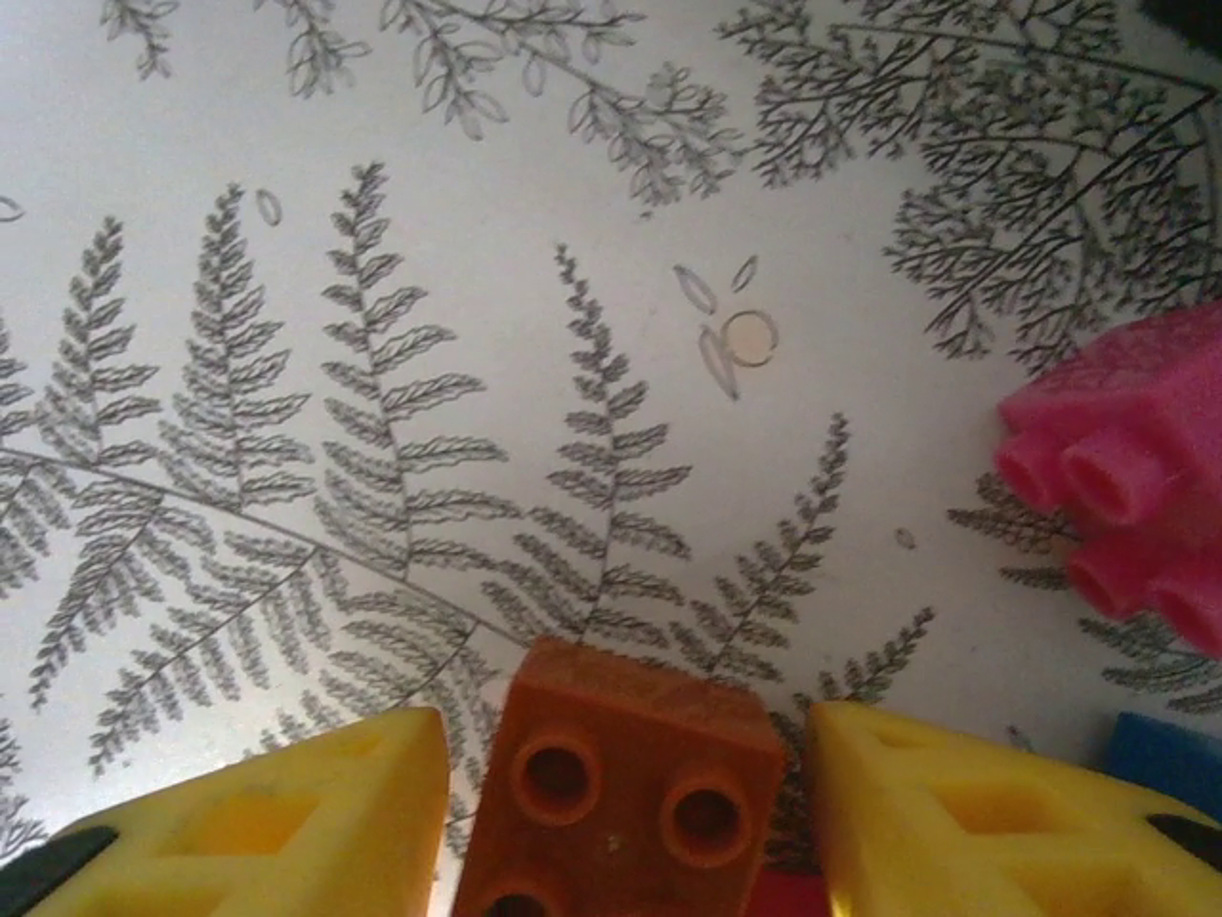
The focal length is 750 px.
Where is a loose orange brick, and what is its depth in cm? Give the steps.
Position in the image: (631, 774)
Edge pixels: (487, 773), (765, 841)
Apparent size = √((765 − 487)² + (841 − 773)²) = 286 px
Actual size ≈ 3.1 cm
Depth = focal length × actual size ÷ apparent size = 750 × 3.1 ÷ 286 = 8.1 cm
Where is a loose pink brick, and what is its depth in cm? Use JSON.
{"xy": [1127, 478], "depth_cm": 7.1}
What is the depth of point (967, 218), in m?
0.10
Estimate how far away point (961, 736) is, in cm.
7.9
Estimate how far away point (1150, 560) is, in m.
0.08
